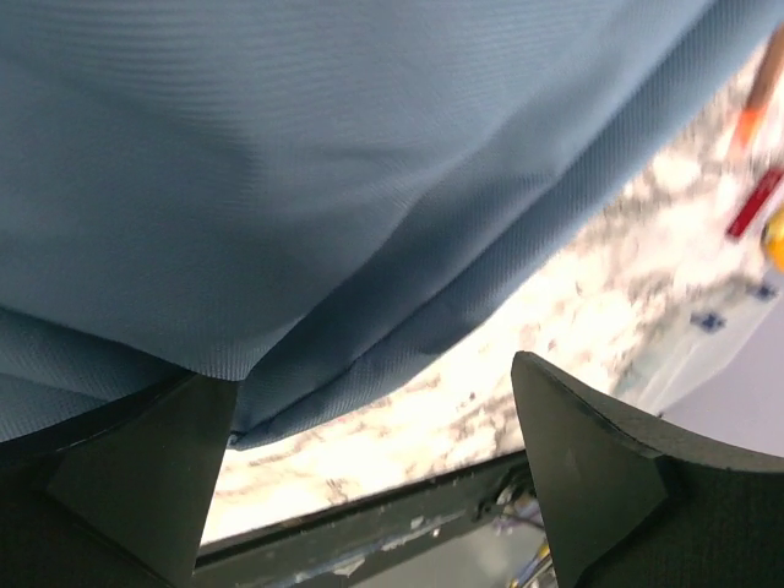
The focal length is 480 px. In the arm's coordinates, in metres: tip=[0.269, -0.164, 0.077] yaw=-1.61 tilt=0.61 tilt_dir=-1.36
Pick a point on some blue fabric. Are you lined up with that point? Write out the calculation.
Blue fabric: pixel (282, 196)
Where the gripper would land if it went straight down: (285, 256)
Offset right in the picture: about -0.021 m
Offset up in the picture: about 0.065 m
Picture right, in the arm's axes = (cos(yaw), sin(yaw)) = (cos(-1.61), sin(-1.61)) = (-0.039, -0.999)
Picture up, in the arm's axes = (-sin(yaw), cos(yaw)) = (0.999, -0.039)
Move = offset right * picture right + offset up * picture up = -0.021 * (-0.039, -0.999) + 0.065 * (0.999, -0.039) = (0.066, 0.018) m
New position = tip + move = (0.269, -0.164) + (0.066, 0.018) = (0.335, -0.146) m
Length of the move = sqrt(0.066^2 + 0.018^2) = 0.068 m
Lined up (within 0.02 m)? 0.068 >= 0.02, so no
